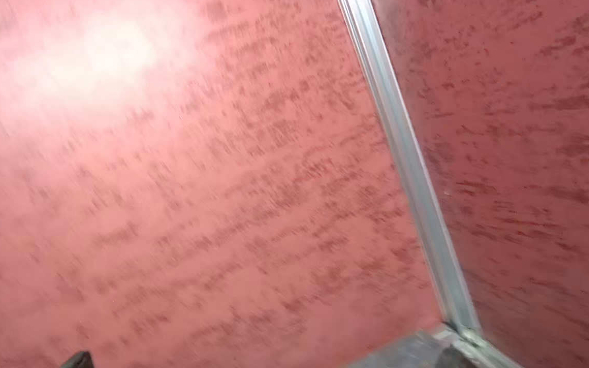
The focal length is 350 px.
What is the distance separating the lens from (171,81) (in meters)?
0.505

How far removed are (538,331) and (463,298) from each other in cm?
13.3

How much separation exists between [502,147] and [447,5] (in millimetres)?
157

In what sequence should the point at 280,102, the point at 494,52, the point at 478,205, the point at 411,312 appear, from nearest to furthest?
the point at 494,52
the point at 478,205
the point at 280,102
the point at 411,312

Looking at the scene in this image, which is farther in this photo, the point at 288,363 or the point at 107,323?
the point at 288,363

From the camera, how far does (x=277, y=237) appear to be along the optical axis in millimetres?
559

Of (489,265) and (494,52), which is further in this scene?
(489,265)

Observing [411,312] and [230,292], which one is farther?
[411,312]

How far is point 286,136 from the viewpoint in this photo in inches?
21.75

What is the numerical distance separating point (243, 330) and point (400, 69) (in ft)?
1.474

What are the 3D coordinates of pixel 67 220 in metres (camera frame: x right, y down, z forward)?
(-0.340, 0.051, 0.488)

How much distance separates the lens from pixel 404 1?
46.2 cm

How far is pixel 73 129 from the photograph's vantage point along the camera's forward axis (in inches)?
18.85

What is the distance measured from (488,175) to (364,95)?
8.60 inches

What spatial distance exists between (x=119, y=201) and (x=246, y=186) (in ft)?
0.636

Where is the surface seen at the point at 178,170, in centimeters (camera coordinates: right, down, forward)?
(-17.9, -2.1, 51.8)

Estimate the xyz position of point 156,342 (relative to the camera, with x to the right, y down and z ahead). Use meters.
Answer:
(-0.220, 0.232, 0.533)

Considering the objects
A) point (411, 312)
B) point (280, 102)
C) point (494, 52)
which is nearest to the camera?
point (494, 52)

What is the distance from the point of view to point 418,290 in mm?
619

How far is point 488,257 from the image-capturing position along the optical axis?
509mm

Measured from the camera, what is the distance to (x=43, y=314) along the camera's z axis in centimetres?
49.4

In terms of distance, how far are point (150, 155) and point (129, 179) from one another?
0.047 m

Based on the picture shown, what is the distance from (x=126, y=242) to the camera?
510mm
